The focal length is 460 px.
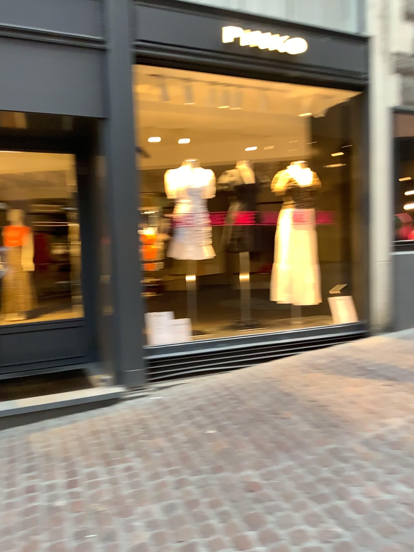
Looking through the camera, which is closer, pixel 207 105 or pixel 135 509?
pixel 135 509

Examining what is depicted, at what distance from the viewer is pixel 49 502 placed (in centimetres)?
237

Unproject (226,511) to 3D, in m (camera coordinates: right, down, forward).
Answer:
(0.10, 1.14, 2.16)

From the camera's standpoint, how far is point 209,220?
4320 millimetres

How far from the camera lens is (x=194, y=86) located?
436 centimetres

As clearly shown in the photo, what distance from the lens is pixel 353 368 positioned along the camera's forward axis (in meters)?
3.88

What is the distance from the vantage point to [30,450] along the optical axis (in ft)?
9.88

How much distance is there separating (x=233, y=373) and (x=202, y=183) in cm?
180

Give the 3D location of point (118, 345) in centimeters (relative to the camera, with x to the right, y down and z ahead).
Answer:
(-73, 63, 383)

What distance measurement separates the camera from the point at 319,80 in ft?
15.0

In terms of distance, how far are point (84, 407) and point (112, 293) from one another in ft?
3.08

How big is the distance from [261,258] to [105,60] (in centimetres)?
240

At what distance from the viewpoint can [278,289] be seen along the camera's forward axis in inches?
195

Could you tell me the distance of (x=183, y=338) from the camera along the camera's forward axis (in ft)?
13.7

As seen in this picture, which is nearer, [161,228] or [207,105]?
[161,228]

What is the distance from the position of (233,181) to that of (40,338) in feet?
8.11

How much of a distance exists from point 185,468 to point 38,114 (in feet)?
9.24

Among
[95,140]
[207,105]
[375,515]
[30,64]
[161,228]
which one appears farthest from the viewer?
[207,105]

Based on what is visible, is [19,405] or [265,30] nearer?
[19,405]

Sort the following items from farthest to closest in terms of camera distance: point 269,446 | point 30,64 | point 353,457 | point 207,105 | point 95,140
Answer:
point 207,105 > point 95,140 > point 30,64 > point 269,446 > point 353,457

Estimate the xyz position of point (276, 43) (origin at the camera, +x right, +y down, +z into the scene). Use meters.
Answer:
(0.65, -2.12, 4.27)

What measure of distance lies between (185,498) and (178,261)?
7.94 ft

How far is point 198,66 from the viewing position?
13.3 ft
